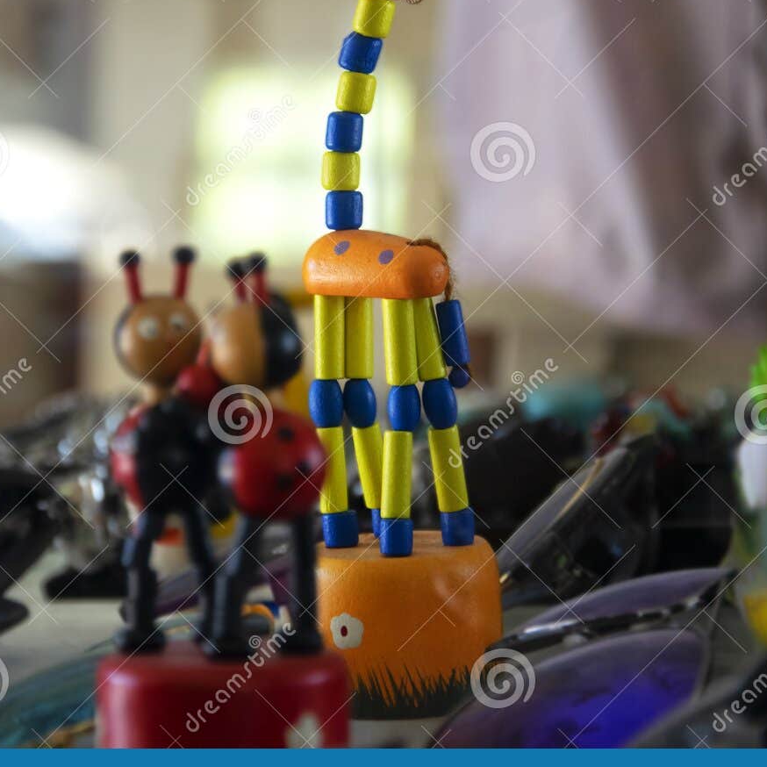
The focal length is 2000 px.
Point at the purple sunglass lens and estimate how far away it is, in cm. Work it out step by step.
Pixel: (582, 694)
Opposite edges: (435, 736), (702, 661)
Size in pixels = sqrt((702 - 435)^2 + (736 - 661)^2) = 277 px
Physical size ≈ 5.2 cm
Depth = focal length * physical size / size in pixels = 2000 * 5.2 / 277 = 37.5 cm
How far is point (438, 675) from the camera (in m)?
0.396
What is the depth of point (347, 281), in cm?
39.8
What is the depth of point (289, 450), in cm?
33.3
